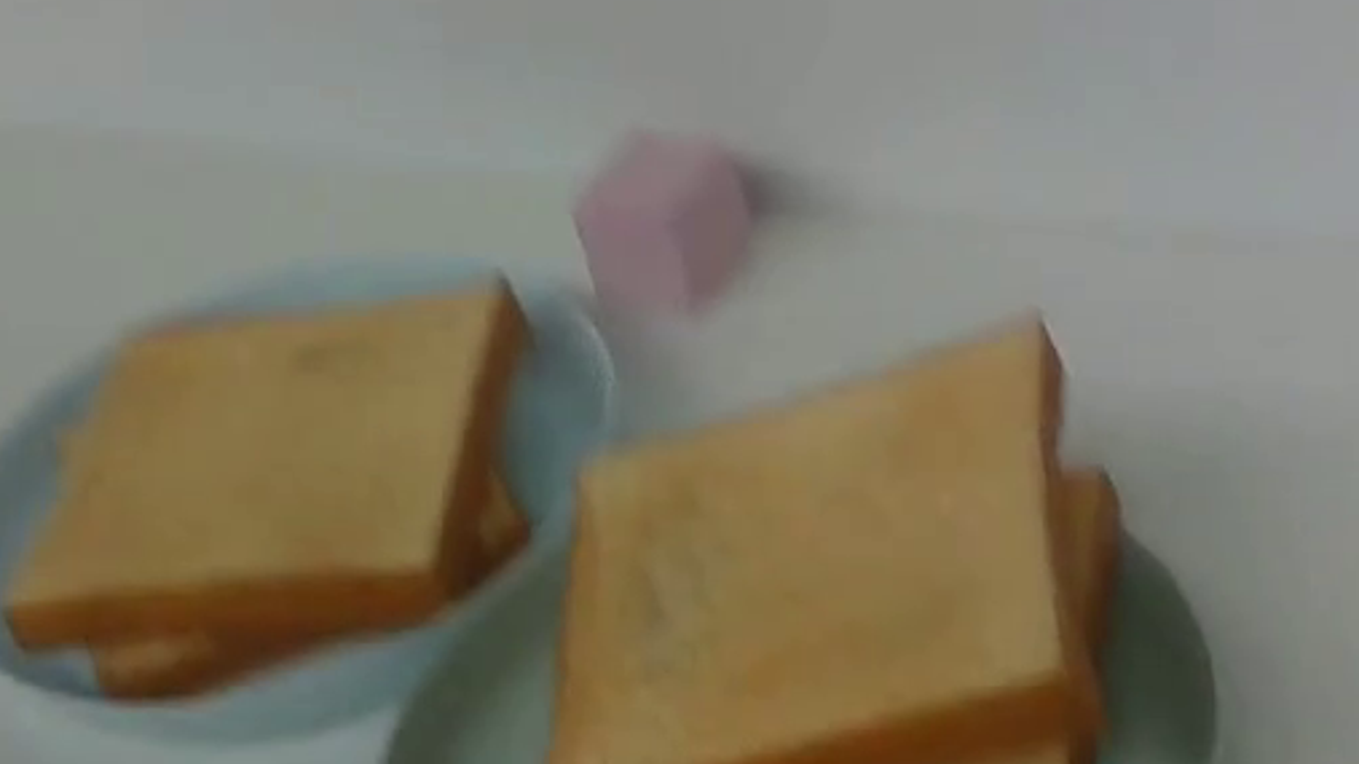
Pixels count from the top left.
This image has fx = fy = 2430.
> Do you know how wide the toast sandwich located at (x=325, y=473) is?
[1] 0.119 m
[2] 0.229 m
[1] 0.119 m
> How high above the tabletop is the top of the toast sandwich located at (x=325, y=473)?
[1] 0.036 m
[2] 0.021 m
[1] 0.036 m
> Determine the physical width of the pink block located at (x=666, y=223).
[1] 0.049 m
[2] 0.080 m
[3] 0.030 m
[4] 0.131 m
[1] 0.049 m
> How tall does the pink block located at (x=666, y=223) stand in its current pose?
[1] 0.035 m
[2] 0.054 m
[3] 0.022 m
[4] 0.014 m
[1] 0.035 m
